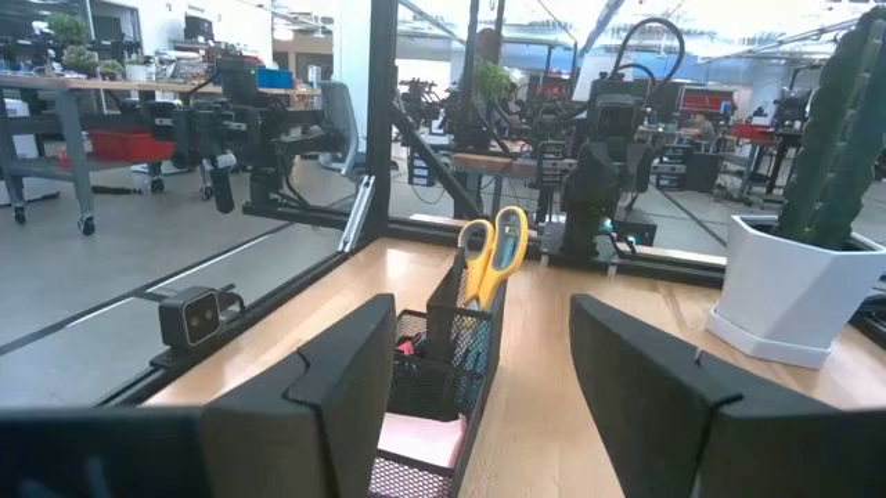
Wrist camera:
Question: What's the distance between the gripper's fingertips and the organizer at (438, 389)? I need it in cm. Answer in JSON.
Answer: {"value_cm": 24.1}

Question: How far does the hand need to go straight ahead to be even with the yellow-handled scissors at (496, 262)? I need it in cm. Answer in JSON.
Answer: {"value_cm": 26.5}

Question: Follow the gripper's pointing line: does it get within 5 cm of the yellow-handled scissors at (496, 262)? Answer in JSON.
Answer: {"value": false}

